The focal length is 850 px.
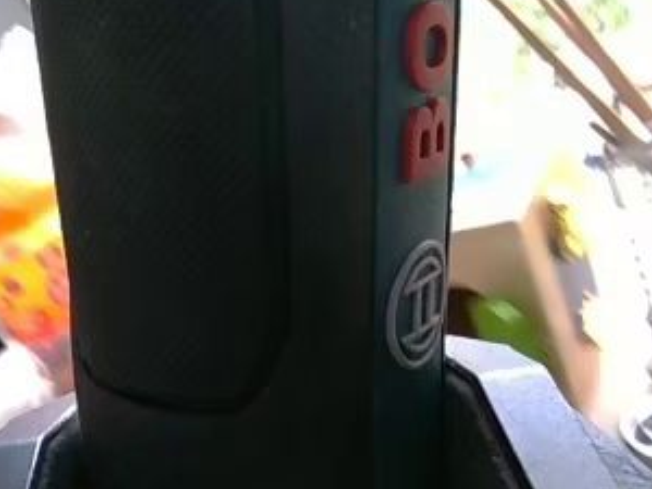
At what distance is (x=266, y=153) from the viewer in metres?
0.06

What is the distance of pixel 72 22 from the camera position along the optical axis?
0.208 feet

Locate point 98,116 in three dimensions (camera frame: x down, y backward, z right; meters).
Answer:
(-0.010, -0.065, -0.017)

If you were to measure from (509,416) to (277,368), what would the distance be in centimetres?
2.0

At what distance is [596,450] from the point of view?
0.07 meters

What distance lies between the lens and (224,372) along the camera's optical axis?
0.221ft

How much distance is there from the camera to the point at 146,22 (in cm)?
6.1

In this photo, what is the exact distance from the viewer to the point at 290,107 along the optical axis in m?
0.06

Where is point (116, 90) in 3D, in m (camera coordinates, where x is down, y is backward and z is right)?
(-0.011, -0.063, -0.016)

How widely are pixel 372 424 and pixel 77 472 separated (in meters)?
0.03

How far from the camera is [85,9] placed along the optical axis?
63 mm

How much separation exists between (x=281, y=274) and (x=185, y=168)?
0.035ft

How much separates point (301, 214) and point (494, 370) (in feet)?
0.09

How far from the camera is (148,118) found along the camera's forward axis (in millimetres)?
63

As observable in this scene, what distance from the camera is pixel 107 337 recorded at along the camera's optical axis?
0.231 ft

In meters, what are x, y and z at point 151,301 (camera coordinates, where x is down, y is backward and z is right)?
(0.004, -0.067, -0.014)
